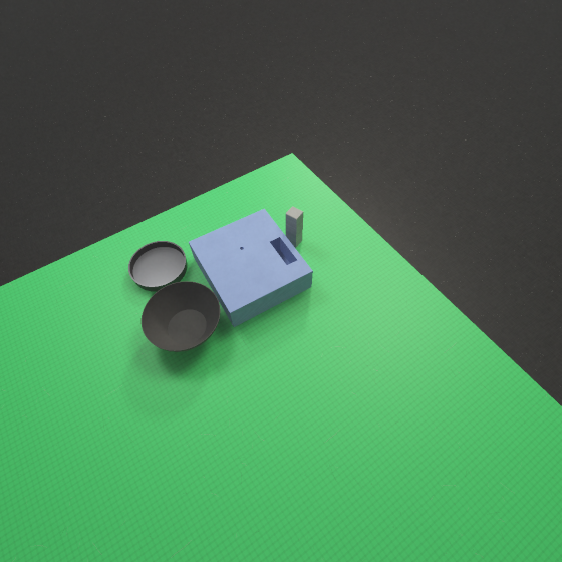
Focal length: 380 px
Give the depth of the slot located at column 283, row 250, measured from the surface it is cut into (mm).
46 millimeters.
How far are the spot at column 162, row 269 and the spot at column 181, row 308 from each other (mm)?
115 millimeters.
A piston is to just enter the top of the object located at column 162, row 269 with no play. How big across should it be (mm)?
117 millimeters.
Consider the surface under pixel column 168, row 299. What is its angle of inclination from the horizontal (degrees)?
56 degrees.
